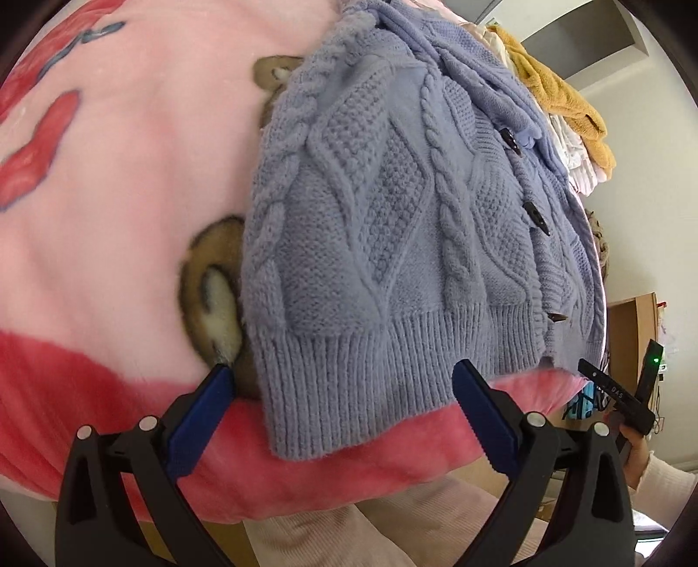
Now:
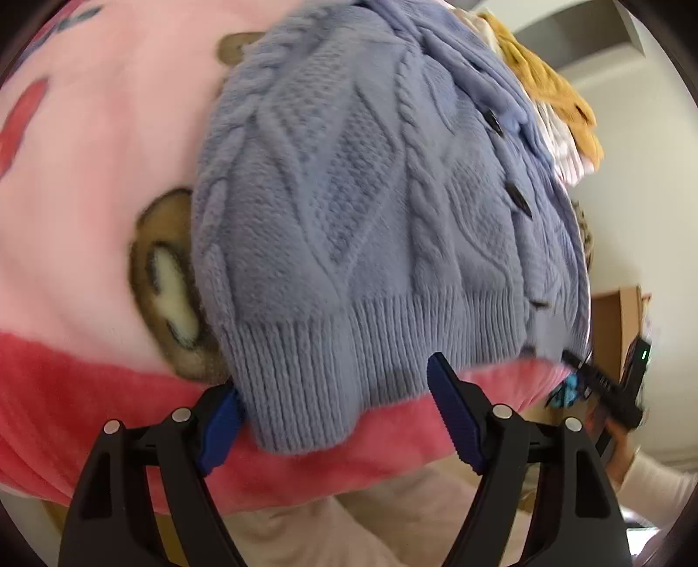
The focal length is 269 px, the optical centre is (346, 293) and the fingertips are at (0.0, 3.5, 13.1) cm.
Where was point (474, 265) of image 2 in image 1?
[497, 282]
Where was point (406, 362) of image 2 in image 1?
[438, 372]
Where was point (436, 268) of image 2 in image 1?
[465, 286]
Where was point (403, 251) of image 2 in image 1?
[435, 271]
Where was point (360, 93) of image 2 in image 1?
[391, 120]
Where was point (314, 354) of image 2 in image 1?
[351, 364]
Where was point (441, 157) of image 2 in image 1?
[465, 180]
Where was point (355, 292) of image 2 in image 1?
[395, 309]
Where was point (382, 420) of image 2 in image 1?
[415, 427]
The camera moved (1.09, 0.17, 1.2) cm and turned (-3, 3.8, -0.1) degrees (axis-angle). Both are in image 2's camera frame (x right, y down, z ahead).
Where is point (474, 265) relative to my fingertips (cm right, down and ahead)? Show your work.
Match in image 1: (497, 282)
Lens distortion: too large to triangulate
Depth by eye ≈ 14.9 cm
Right of the camera ≈ 7.8 cm
Down from the camera ≈ -1.7 cm
From the fingertips = (right, down, depth) − fingertips = (7.8, -1.7, 14.9) − (0.0, 3.5, 13.1) = (7.8, -5.2, 1.8) cm
Would the fingertips close on that exact spot? no
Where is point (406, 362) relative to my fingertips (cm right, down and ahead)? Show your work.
Match in image 1: (438, 372)
Lens distortion: too large to triangulate
Depth by eye ≈ 12.7 cm
Right of the camera ≈ 3.0 cm
Down from the camera ≈ 3.4 cm
From the fingertips = (right, down, depth) − fingertips = (3.0, 3.4, 12.7) − (0.0, 3.5, 13.1) = (3.0, -0.1, -0.4) cm
Would the fingertips close on that exact spot? maybe
